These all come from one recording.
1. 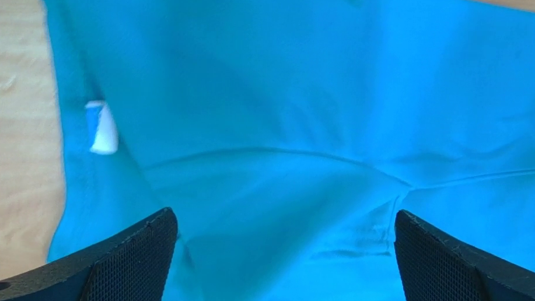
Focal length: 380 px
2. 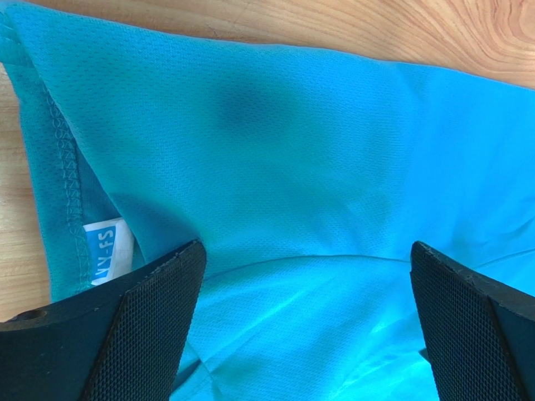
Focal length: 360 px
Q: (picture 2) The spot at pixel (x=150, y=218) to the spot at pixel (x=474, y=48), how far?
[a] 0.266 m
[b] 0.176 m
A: [b]
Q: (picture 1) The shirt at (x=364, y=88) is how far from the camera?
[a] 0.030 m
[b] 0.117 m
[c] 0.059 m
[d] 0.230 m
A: [d]
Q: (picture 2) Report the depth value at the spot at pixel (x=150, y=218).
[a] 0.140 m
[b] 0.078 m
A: [a]
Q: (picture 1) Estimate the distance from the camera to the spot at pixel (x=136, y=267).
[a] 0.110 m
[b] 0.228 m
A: [a]
